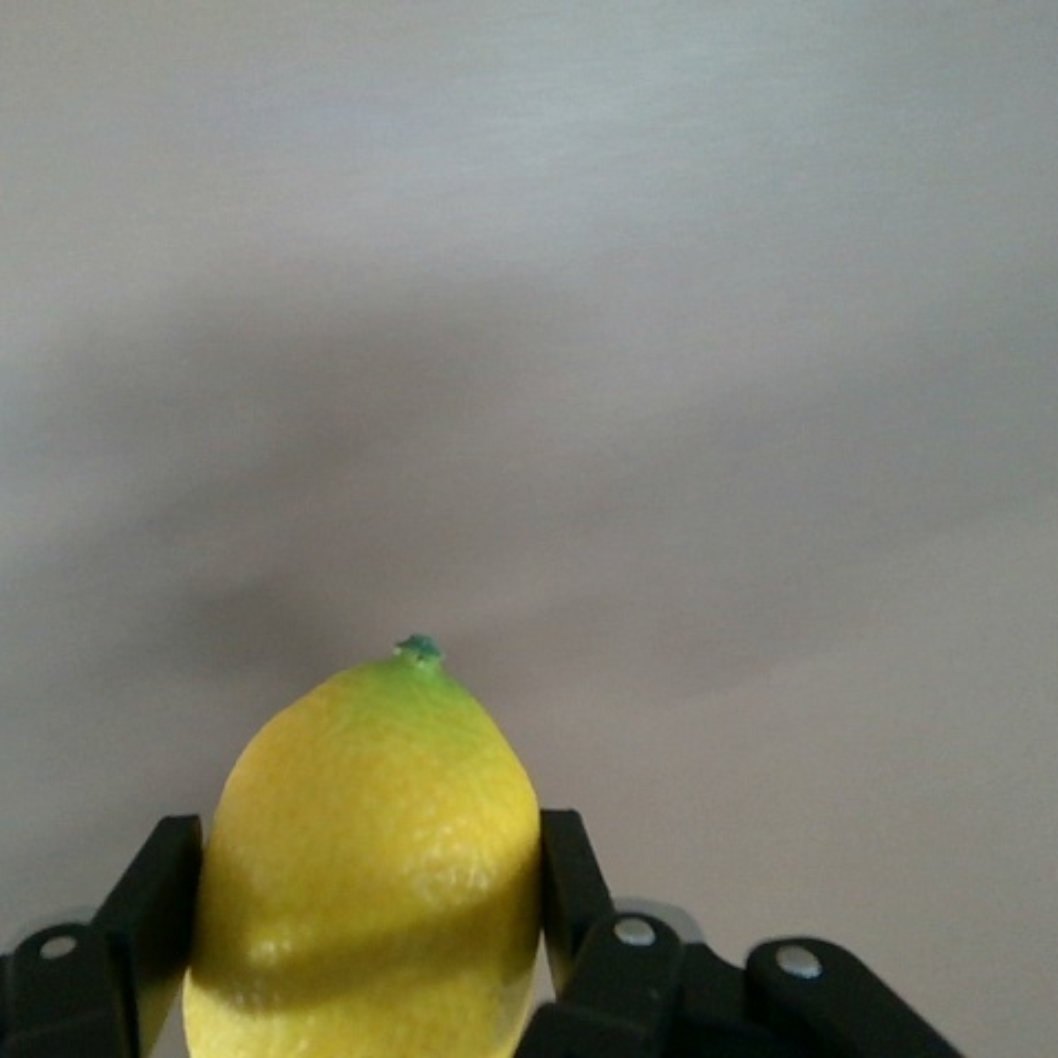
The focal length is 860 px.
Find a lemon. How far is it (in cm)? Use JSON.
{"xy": [369, 898], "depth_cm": 12.4}
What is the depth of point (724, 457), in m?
0.253
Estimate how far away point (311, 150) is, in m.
0.228
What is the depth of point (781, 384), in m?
0.246
